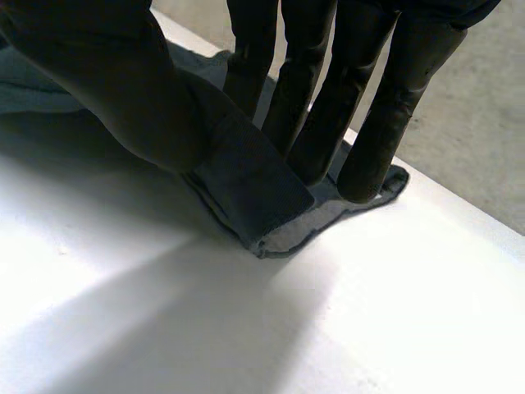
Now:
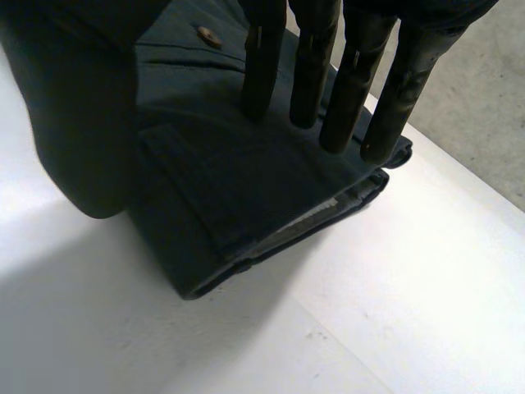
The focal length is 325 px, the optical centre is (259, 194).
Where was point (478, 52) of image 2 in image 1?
[482, 143]
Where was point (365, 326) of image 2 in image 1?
out of view
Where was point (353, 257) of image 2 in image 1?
[359, 355]
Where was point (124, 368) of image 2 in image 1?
out of view
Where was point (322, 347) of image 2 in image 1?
out of view
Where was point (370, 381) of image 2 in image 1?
out of view
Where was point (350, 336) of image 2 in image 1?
out of view
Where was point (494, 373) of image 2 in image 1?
out of view
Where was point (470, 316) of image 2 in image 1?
out of view
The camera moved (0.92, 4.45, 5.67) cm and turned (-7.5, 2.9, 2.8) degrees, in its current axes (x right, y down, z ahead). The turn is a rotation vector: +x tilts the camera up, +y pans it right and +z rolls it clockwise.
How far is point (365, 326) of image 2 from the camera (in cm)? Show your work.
In image 1: out of view, so can't triangulate
Depth ≈ 15.8 cm
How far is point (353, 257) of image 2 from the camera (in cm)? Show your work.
In image 1: (359, 355)
Lens distortion: small
Without the rotation = (359, 355) rotated by (7.5, -2.9, -2.8) degrees = (343, 299)
Parallax in y = 299 - 257 = 42 px
Pixels from centre = 299 - 194 = 105 px
Depth = (focal length × move down - pixels from centre × move ahead) / parallax = (325 × 4.45 - 105 × 5.67) / 42 = (1446.25 - 595.35) / 42 = 850.9 / 42 = 20.3 cm
